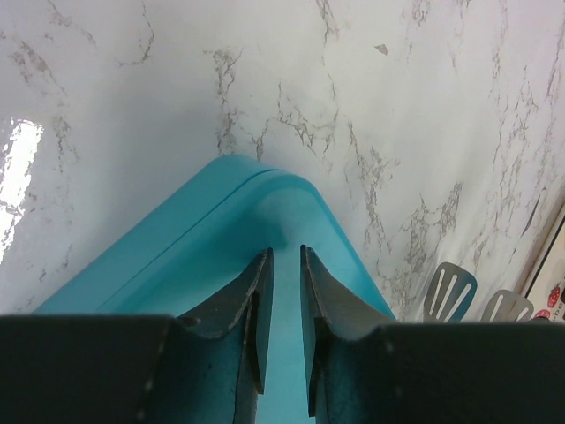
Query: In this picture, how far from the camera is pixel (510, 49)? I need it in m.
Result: 0.297 m
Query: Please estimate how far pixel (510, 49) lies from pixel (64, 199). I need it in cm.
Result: 35.6 cm
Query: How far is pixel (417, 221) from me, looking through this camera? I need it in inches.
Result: 11.8 in
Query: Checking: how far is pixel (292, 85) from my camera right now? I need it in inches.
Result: 8.1 in
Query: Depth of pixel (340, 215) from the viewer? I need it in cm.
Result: 25.3 cm
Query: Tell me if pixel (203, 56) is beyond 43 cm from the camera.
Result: nope
